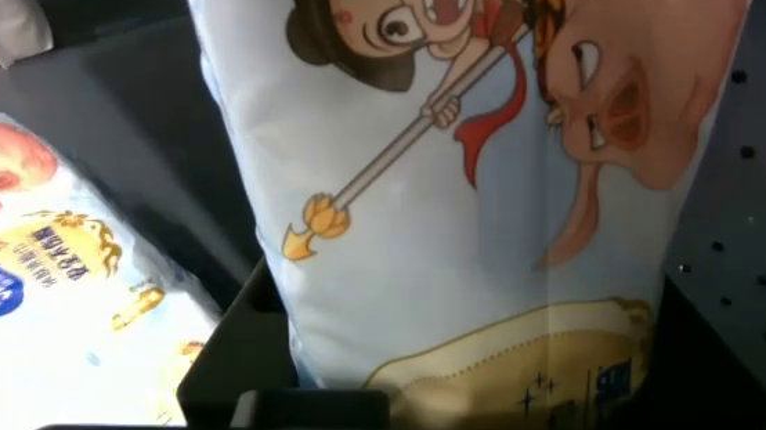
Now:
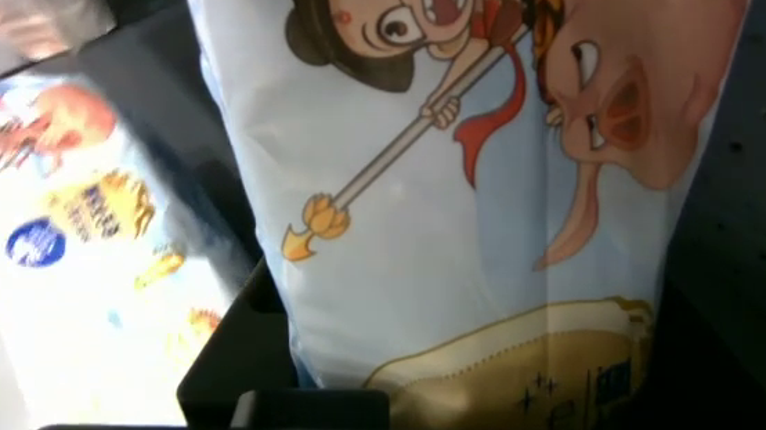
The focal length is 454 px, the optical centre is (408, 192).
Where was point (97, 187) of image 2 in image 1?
[50, 228]
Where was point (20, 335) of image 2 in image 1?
out of view
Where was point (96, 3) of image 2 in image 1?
[37, 20]
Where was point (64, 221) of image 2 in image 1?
[17, 266]
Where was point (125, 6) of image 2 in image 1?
[66, 27]
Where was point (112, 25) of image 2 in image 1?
[52, 44]
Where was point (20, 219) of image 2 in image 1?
out of view
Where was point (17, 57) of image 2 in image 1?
out of view
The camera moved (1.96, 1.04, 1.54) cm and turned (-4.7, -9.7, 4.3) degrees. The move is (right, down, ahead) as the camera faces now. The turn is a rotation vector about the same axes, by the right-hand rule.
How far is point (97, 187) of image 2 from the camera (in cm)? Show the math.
In image 1: (50, 228)
Lens distortion: small
Corrected for the turn = (50, 228) rotated by (4.7, 9.7, -4.3) degrees = (164, 210)
Parallax in x = 164 − 97 = 67 px
Pixels from centre = 164 − 408 = -244 px
Depth = (focal length × move right − pixels from centre × move ahead) / parallax = (454 × 1.96 − (-244) × 1.54) / 67 = (889.84 − (-375.76)) / 67 = 1265.6 / 67 = 18.9 cm
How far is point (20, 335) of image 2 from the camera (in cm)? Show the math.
In image 1: out of view, so can't triangulate
Estimated depth ≈ 15.5 cm
